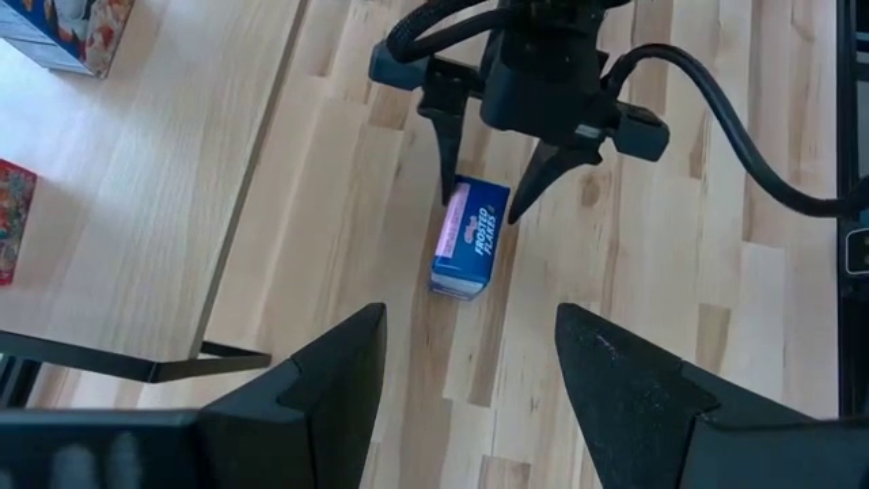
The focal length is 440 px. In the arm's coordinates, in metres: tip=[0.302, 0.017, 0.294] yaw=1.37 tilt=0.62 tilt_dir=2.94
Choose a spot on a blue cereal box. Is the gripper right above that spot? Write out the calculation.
Blue cereal box: at (463, 264)
Spot straight below the gripper: (450, 357)
Offset right in the picture ≈ 0.007 m
Offset up in the picture ≈ 0.057 m
Picture right, in the arm's axes = (cos(yaw), sin(yaw)) = (cos(1.37), sin(1.37)) = (0.199, 0.980)
Picture up, in the arm's axes = (-sin(yaw), cos(yaw)) = (-0.980, 0.199)
Move = offset right × picture right + offset up × picture up = 0.007 × (0.199, 0.980) + 0.057 × (-0.980, 0.199) = (-0.054, 0.018) m
Goal = tip + move = (0.302, 0.017) + (-0.054, 0.018) = (0.248, 0.035) m
Distance to move = √((-0.054)² + 0.018²) = 0.057 m
Lined up (within 0.02 m)? 0.057 ≥ 0.02, so no
